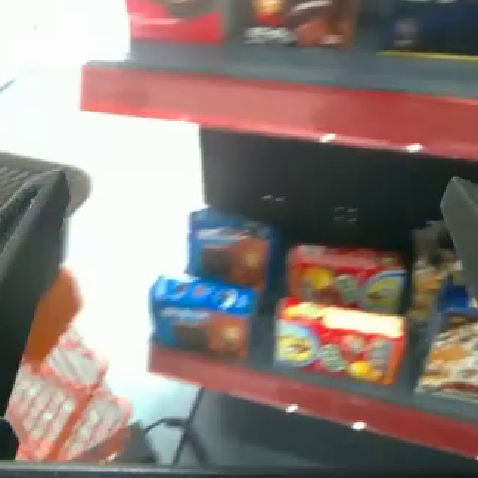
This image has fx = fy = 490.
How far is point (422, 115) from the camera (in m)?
0.346
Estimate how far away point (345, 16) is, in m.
0.389
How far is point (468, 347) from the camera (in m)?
0.537
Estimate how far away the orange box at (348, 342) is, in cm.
57.3
